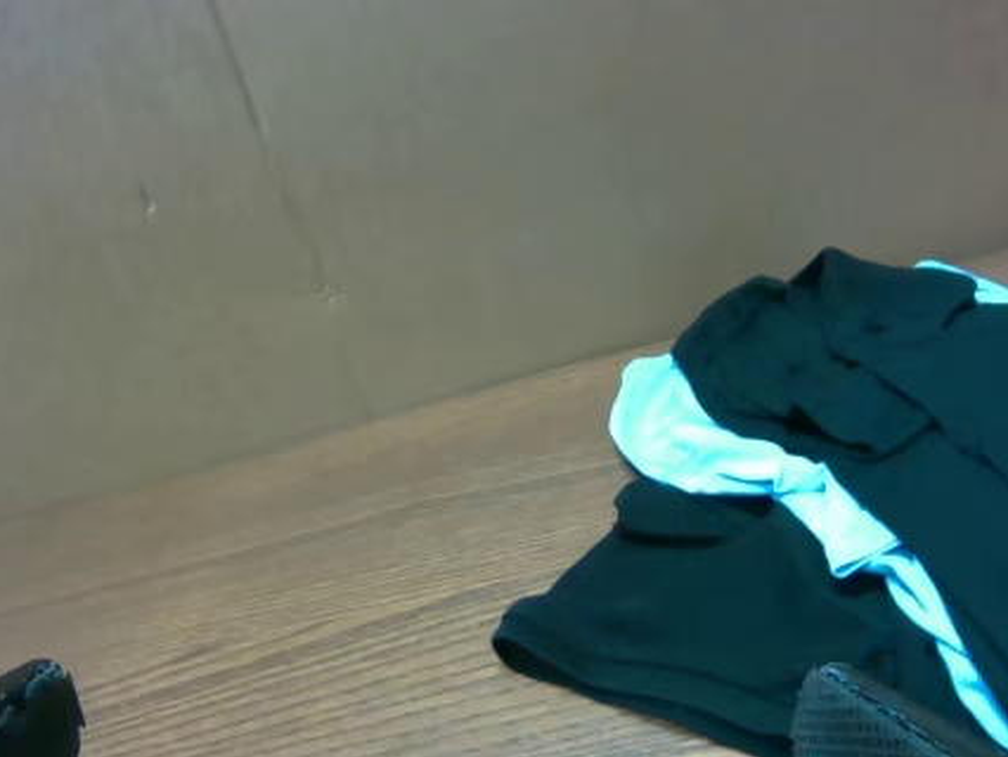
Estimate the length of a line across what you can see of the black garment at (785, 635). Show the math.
Physical span ≈ 16.9 cm
Opposite edges: (579, 562), (953, 694)
Span in pixels = √((953 − 579)² + (694 − 562)²) = 397 px
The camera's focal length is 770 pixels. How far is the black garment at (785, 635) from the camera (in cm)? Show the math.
Distance from the camera = focal length × physical span ÷ span in pixels = 770 × 16.9 ÷ 397 = 32.8 cm
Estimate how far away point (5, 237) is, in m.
0.577
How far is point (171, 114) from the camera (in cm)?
53.2
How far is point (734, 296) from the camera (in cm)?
53.9
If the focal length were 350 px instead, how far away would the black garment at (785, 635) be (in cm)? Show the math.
Distance from the camera = focal length × physical span ÷ span in pixels = 350 × 16.9 ÷ 397 = 14.9 cm
